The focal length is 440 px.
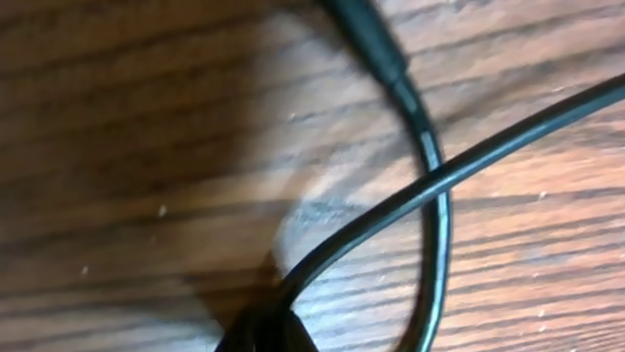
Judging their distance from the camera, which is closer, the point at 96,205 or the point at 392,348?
the point at 96,205

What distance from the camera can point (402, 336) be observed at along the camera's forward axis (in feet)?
0.354

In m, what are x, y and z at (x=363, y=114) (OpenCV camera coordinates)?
(0.009, -0.011, 0.081)

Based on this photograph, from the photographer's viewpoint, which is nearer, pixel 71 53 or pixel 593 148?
pixel 71 53

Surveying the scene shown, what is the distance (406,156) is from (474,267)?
3.5 cm

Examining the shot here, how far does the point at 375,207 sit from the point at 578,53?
0.048 m

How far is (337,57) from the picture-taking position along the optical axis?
0.247 feet

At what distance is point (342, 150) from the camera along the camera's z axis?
8.3 centimetres

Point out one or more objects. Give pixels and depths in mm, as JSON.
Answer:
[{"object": "plug", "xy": [345, 2], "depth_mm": 71}]

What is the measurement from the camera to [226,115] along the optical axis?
0.075 m

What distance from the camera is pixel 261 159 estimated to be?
0.080m

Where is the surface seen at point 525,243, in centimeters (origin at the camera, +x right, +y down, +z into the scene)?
(4.8, 1.5, 10.5)

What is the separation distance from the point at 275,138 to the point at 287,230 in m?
0.020

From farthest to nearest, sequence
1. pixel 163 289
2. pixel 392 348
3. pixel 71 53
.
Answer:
pixel 392 348 → pixel 163 289 → pixel 71 53

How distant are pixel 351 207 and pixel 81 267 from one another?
0.175 feet

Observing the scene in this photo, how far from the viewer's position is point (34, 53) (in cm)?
6.3

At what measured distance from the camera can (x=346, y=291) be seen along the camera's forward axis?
0.097 m

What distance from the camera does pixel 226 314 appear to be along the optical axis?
9.2 cm
